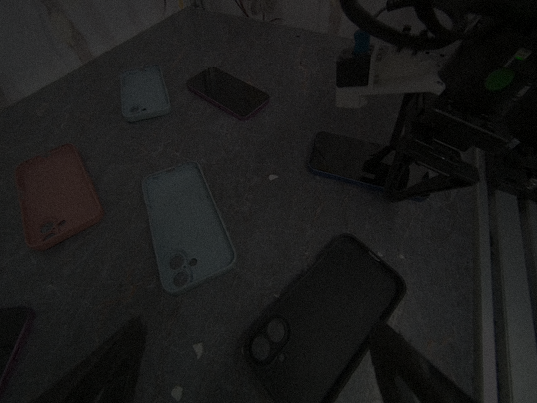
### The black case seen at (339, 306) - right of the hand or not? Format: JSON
{"result": true}

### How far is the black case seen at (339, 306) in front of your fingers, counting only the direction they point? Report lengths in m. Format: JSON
{"result_m": 0.080}

